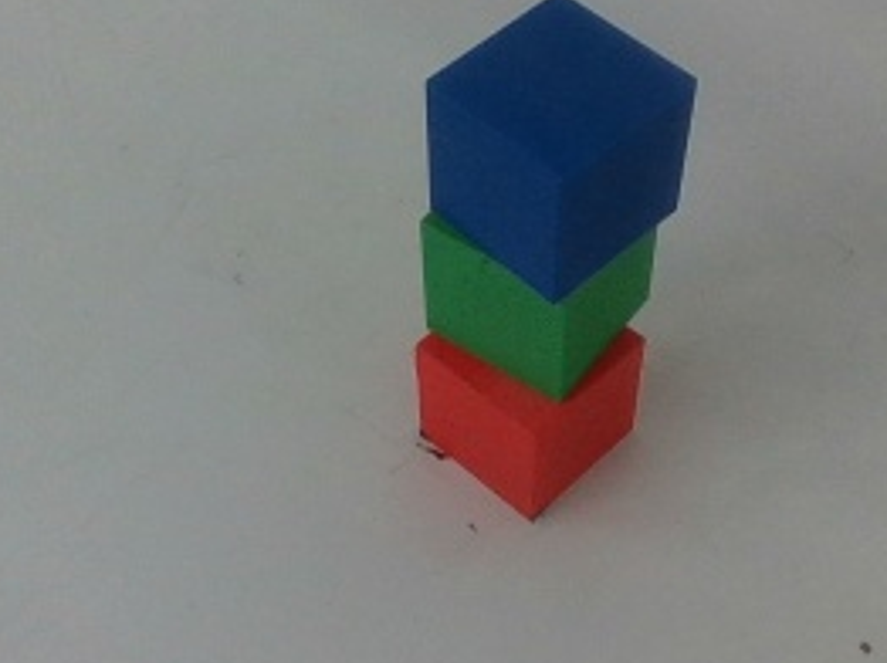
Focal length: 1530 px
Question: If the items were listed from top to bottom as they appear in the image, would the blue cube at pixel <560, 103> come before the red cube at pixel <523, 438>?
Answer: Yes.

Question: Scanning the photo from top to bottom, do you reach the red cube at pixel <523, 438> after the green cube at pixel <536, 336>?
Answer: Yes.

